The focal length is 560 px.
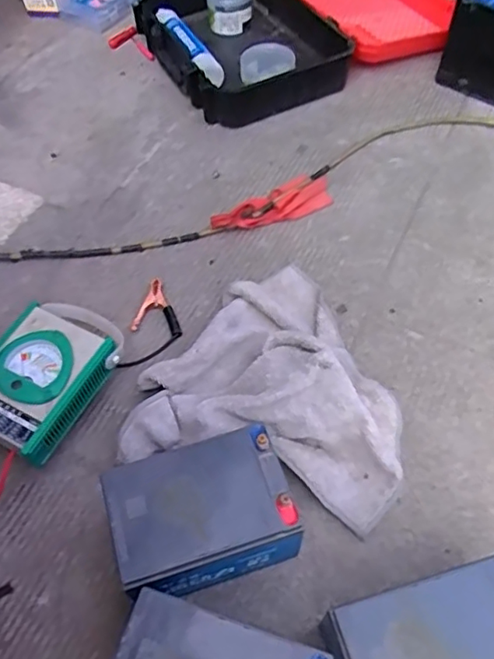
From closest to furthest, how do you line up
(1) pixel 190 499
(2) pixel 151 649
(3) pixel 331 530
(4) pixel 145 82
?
1. (2) pixel 151 649
2. (1) pixel 190 499
3. (3) pixel 331 530
4. (4) pixel 145 82

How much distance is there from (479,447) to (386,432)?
0.353 ft

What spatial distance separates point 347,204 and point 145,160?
1.015 feet

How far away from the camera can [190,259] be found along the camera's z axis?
732mm

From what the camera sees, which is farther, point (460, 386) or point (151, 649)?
point (460, 386)

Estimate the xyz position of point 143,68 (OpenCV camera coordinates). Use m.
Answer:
(-0.181, -0.455, 0.995)

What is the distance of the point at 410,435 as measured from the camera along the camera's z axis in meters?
0.59

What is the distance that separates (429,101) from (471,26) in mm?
113

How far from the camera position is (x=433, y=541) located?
0.53m

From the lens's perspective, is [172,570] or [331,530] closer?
[172,570]

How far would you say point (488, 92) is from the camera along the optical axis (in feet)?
2.93

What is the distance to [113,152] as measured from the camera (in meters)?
0.87

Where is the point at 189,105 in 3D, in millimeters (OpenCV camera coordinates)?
(-91, -355, 905)

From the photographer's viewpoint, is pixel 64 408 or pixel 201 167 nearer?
pixel 64 408

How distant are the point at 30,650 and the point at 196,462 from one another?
0.723 ft

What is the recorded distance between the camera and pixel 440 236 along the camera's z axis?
74.8 cm

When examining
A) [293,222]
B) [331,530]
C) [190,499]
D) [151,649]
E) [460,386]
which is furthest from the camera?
[293,222]

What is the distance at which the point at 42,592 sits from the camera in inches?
19.87

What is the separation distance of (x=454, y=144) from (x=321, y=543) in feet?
2.07

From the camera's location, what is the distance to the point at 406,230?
29.68 inches

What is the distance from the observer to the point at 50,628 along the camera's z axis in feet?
1.60

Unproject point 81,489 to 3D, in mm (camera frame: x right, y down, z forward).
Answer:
(-167, 161, 559)

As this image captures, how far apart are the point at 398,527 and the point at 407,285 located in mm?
299
